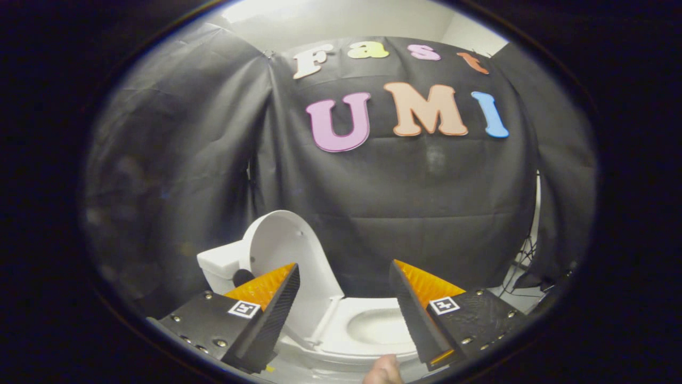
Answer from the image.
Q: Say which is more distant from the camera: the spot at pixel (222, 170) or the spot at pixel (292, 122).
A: the spot at pixel (292, 122)
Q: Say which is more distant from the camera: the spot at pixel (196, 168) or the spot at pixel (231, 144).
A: the spot at pixel (231, 144)
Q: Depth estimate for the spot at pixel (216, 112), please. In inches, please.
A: approx. 20.9 inches
